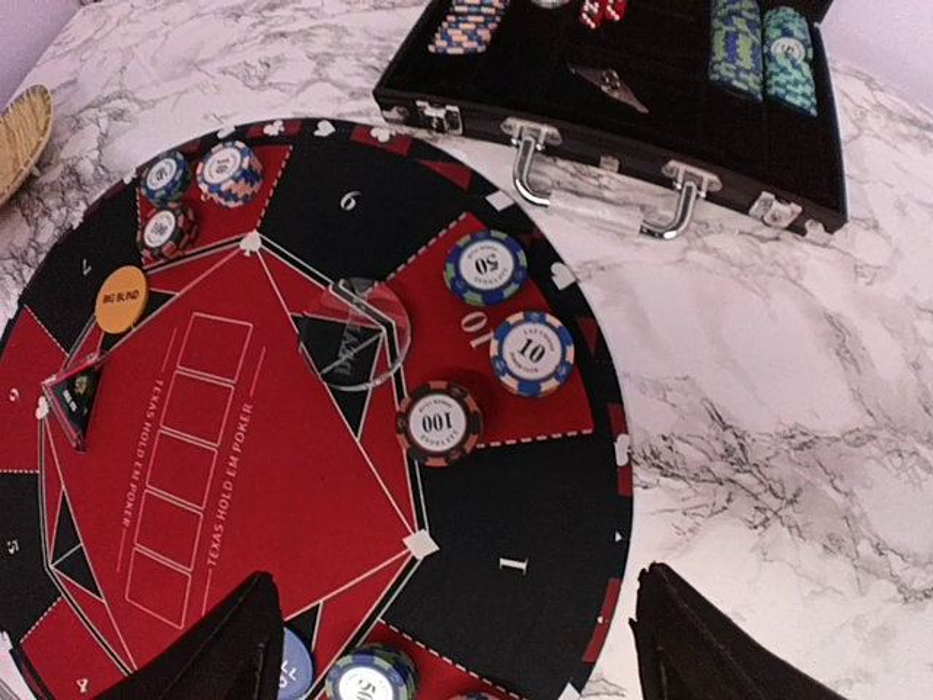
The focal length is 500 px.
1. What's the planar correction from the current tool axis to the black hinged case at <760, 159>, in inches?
right: 7, up: 3
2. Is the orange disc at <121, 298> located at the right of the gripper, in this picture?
No
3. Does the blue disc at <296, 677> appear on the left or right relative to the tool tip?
left
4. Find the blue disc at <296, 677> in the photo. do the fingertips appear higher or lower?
Higher
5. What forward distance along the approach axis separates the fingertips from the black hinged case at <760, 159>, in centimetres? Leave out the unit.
22
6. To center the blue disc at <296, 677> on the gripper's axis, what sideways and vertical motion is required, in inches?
left: 3, down: 6
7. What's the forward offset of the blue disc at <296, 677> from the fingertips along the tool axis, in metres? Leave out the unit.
0.06
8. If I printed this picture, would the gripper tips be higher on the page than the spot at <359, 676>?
Yes
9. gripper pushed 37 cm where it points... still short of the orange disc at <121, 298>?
No
